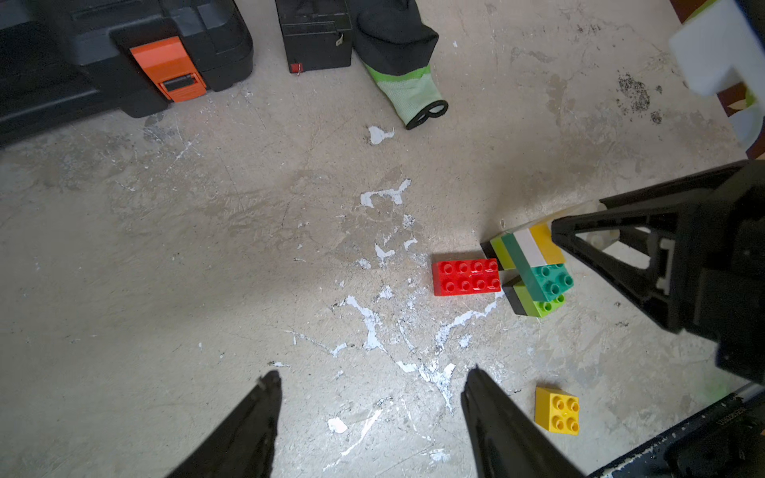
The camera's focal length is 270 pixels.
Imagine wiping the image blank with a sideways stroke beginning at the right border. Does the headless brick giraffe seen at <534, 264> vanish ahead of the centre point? Yes.
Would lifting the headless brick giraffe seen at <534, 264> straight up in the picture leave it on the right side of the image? Yes.
